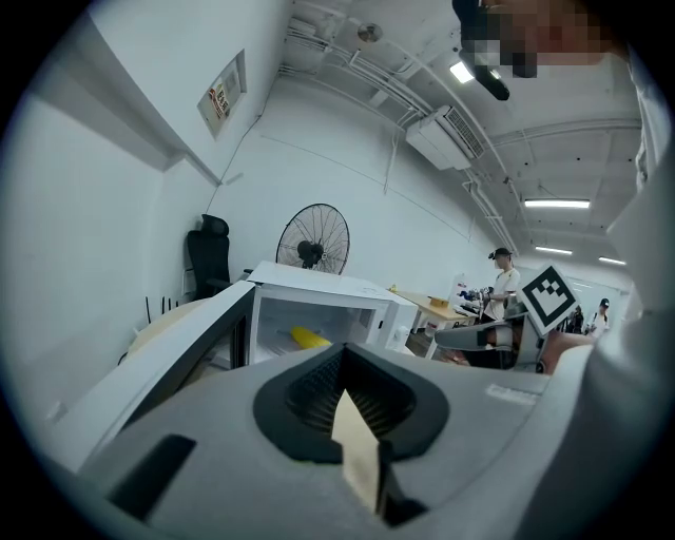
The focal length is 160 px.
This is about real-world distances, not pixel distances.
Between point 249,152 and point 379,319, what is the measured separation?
1.903m

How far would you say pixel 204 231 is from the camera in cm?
98.2

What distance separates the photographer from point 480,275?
3.484 m

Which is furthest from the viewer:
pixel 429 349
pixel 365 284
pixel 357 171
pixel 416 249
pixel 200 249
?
pixel 416 249

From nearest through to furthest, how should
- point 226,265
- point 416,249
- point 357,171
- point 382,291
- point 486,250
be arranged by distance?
point 382,291 → point 226,265 → point 357,171 → point 416,249 → point 486,250

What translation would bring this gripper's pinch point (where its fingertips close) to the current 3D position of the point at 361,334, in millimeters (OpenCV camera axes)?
(50, 142, 328)

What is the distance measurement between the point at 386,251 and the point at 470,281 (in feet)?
9.342

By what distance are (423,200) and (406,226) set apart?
1.880 ft

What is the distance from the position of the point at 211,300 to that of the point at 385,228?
2122 millimetres

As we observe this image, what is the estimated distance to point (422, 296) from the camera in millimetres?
2327

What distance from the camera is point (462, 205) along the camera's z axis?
2707mm

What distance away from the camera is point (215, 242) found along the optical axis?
1.147m

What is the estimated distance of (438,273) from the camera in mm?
2691

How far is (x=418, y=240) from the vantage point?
7.671 ft

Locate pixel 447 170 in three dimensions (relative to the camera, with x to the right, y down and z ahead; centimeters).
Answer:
(198.8, -181.7, 237.0)

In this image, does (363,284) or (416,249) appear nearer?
(363,284)

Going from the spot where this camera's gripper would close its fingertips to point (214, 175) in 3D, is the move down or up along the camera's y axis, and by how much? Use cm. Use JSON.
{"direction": "up", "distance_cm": 80.7}

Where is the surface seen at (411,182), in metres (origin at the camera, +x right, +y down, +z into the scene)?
(1.065, -1.274, 2.118)

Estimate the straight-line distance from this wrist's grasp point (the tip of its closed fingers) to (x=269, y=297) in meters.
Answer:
0.241

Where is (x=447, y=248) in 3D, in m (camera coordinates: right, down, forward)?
(2.026, -0.363, 2.688)

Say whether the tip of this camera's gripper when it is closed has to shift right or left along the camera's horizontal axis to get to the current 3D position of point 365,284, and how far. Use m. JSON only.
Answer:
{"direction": "right", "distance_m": 0.079}

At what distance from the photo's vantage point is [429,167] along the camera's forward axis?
7.211 ft

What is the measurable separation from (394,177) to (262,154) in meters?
1.701

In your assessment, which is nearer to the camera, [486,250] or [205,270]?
[205,270]

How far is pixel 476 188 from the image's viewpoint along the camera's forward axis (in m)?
2.129

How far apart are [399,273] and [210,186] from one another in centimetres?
246.5

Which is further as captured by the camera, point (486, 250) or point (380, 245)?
point (486, 250)
